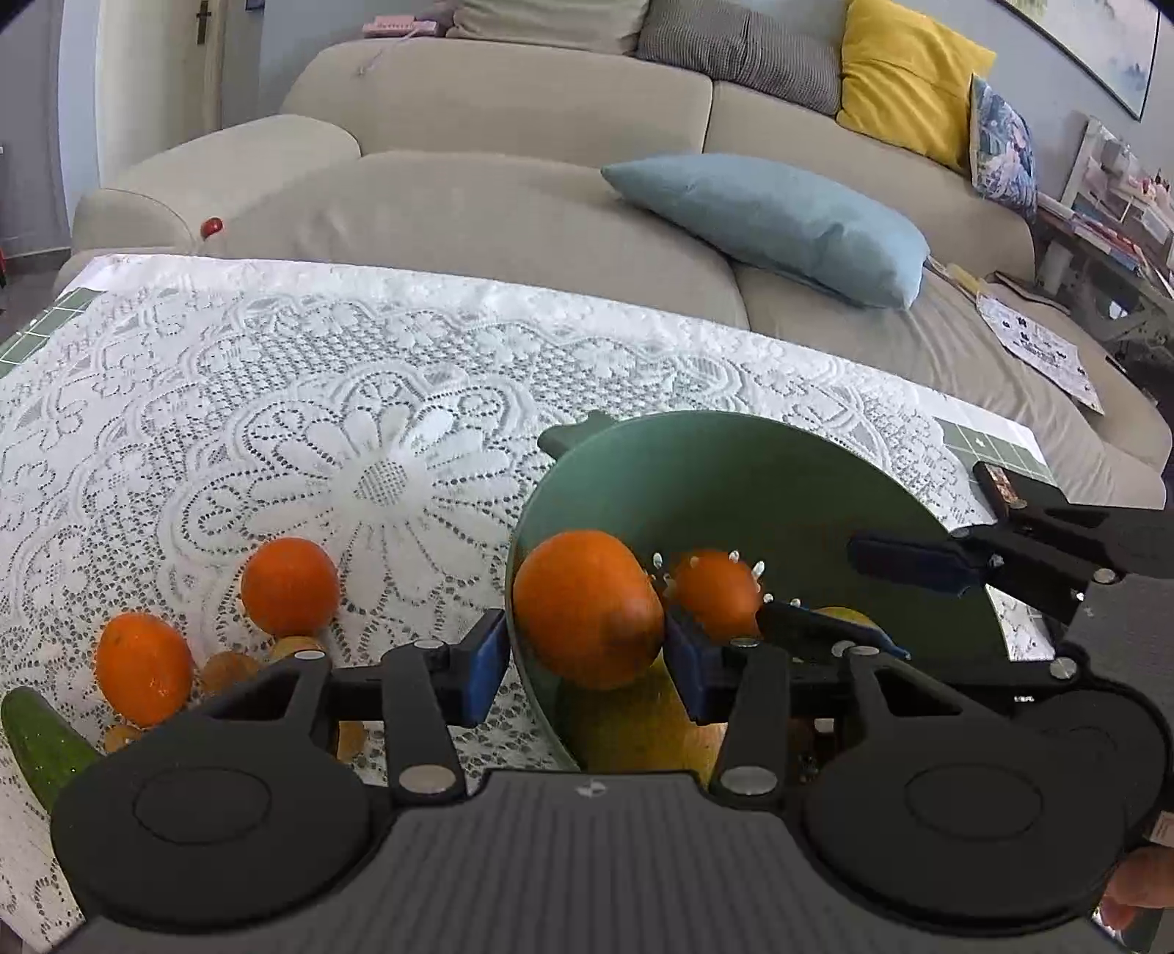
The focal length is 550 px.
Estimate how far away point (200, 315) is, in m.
0.38
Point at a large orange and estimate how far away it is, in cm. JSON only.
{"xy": [588, 610], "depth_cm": 13.5}
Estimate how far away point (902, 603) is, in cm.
22.1
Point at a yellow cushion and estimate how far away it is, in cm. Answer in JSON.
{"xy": [886, 111], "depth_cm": 90.1}
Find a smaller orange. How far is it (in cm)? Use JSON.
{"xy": [291, 577], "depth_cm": 19.4}
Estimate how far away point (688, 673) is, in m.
0.11
